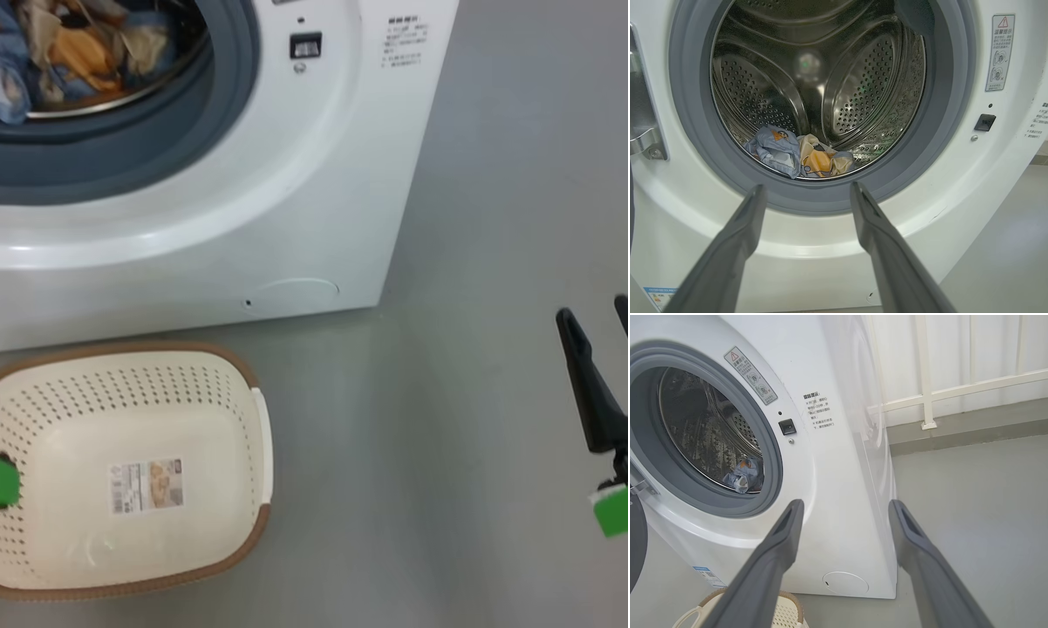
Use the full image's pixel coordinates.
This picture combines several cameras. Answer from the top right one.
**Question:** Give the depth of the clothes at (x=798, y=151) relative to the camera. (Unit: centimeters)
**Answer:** Estimated at 37.4 cm.

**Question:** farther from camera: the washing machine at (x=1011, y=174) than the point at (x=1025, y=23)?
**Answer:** Yes

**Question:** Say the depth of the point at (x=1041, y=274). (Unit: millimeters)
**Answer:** 638 mm, roughly.

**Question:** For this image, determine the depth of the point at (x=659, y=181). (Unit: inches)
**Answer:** Roughly 8.3 in from the viewpoint.

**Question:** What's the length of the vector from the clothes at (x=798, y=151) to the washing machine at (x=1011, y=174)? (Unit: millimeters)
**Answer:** ~317 mm

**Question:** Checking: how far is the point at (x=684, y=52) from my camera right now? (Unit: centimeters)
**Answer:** I'd say 16.2 cm.

